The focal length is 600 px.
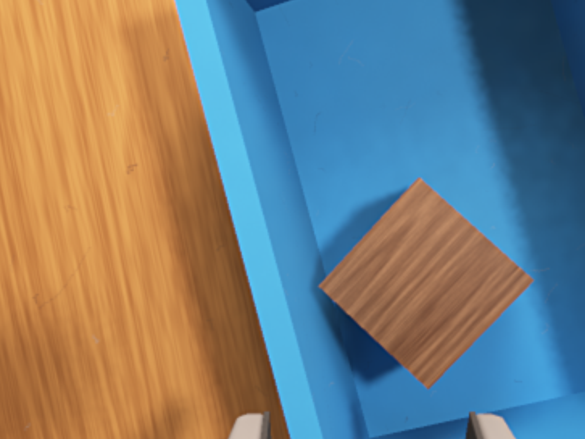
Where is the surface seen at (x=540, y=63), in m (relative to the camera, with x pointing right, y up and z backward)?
(0.086, 0.054, -0.202)

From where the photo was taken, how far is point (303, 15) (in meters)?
0.218

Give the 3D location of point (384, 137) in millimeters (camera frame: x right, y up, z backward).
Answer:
(33, 29, -213)

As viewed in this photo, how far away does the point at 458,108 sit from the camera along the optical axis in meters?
0.208

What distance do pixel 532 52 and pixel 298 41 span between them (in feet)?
0.270

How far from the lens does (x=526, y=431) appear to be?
0.183 metres

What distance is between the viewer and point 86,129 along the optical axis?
0.239 metres

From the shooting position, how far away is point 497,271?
0.543ft

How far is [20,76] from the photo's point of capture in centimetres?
24.4

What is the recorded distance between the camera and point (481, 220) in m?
0.207

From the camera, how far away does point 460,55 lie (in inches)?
8.18

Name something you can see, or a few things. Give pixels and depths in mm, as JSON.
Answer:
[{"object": "block", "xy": [426, 283], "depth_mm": 169}, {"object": "bin", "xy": [537, 128], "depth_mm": 203}]
